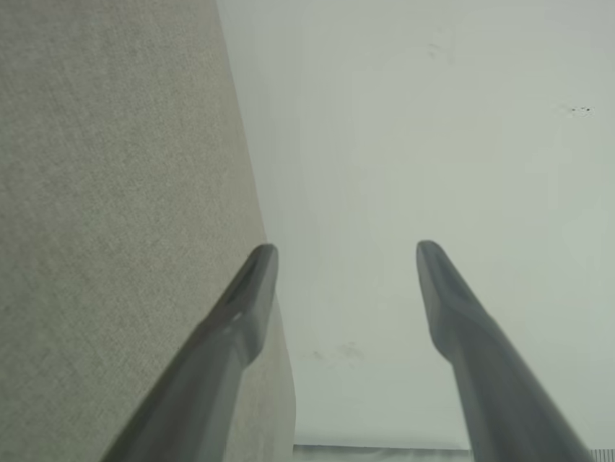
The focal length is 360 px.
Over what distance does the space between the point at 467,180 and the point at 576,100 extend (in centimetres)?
21.9

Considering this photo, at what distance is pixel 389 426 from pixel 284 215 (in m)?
0.814

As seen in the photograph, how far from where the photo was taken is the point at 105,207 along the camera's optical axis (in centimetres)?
19.4

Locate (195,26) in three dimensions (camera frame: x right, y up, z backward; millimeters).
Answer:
(-86, 160, -286)

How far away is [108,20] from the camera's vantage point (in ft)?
0.635

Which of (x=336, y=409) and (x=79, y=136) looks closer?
(x=79, y=136)

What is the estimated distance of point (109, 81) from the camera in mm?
196

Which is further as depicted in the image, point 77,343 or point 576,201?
point 576,201

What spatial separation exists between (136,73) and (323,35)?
0.395 meters

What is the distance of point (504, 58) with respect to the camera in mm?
507

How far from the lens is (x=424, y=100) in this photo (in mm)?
559

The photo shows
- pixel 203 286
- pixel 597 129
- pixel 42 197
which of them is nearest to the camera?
pixel 42 197

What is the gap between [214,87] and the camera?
1.037 feet

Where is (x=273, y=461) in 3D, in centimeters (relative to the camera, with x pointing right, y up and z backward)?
(-4.4, -30.5, -47.5)

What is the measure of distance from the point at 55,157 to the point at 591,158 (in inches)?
29.43

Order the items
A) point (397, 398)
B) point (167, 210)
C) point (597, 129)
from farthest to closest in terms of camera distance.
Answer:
point (397, 398) > point (597, 129) > point (167, 210)

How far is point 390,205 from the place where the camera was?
2.211ft

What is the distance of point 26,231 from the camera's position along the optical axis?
0.510 feet

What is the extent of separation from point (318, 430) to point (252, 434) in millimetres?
875

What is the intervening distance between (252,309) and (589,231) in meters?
0.812

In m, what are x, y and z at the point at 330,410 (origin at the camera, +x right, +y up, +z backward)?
(0.069, -0.549, -1.083)

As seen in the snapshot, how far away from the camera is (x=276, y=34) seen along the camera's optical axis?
21.35 inches

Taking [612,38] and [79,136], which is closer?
[79,136]
